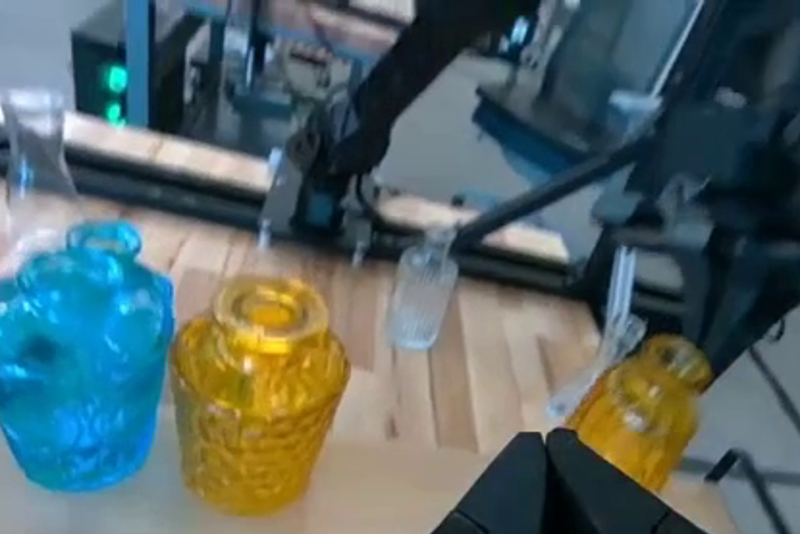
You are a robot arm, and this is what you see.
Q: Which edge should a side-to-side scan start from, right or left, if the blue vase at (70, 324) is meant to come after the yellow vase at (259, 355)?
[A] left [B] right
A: B
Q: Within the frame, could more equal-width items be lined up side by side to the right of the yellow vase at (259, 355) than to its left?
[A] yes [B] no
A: A
